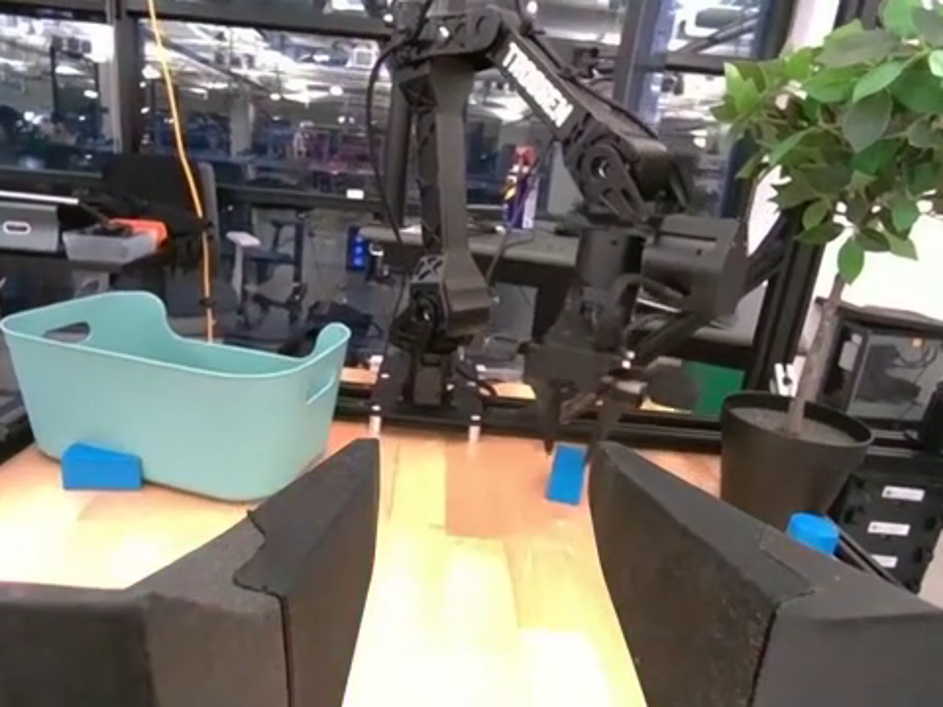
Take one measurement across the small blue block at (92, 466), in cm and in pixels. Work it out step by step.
Actual span ≈ 6.3 cm
Endpoints: (61, 466), (140, 466)
Span in pixels = 140 - 61 = 79 px
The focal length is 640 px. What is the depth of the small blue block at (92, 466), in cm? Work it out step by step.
Distance from the camera = focal length * actual span / span in pixels = 640 * 6.3 / 79 = 51.0 cm
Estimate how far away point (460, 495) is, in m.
0.564
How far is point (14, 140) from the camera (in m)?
3.225
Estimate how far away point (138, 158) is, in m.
2.514
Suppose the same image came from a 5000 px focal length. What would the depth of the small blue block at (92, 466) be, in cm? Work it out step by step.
Distance from the camera = focal length * actual span / span in pixels = 5000 * 6.3 / 79 = 398.7 cm
